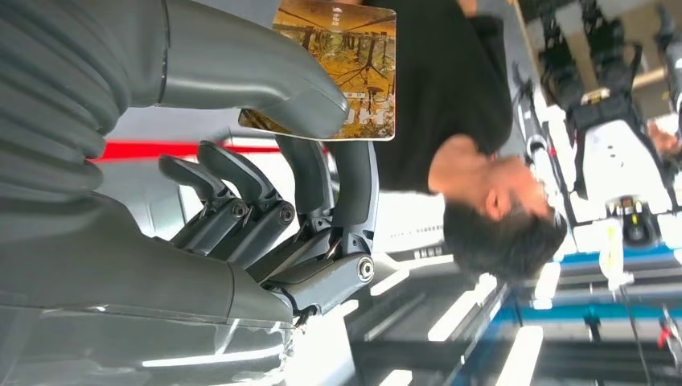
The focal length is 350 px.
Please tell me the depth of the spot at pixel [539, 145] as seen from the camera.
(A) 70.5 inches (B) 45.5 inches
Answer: A
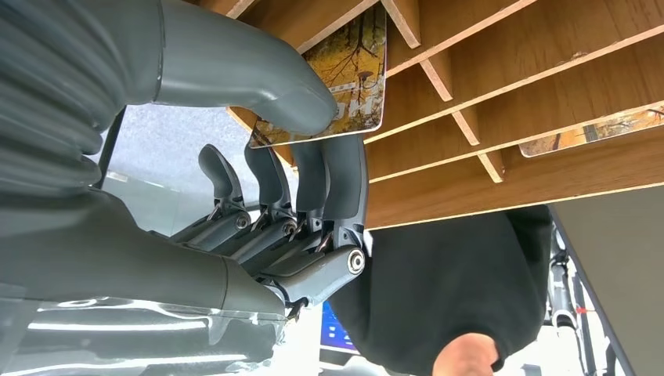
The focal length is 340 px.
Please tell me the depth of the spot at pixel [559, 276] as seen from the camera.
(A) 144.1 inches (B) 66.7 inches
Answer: B
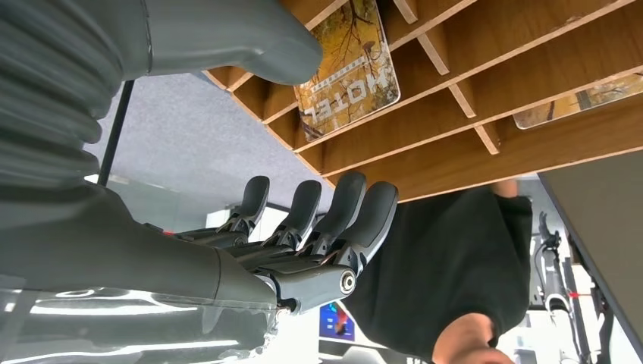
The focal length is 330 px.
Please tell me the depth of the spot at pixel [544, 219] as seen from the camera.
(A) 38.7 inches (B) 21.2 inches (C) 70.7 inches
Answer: C
